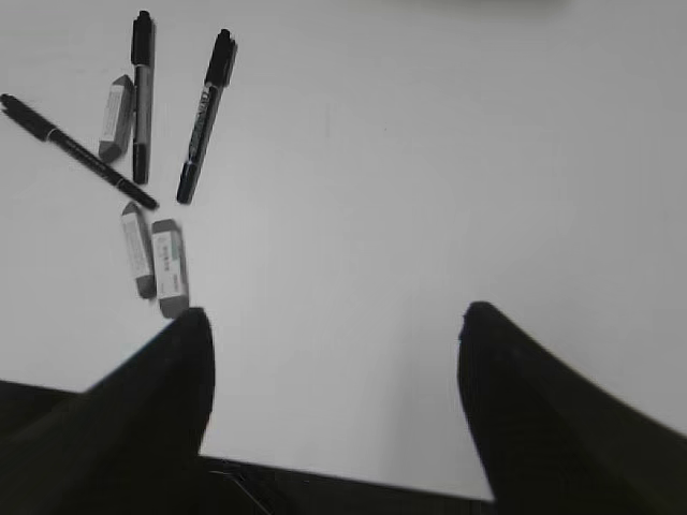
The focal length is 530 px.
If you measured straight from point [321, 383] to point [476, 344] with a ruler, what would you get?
About 21.8 centimeters

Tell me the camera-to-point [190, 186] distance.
About 34.5 centimeters

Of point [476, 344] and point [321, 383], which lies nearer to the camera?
Point [476, 344]

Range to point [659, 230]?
About 34.4 centimeters

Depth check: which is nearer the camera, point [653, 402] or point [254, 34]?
Point [653, 402]

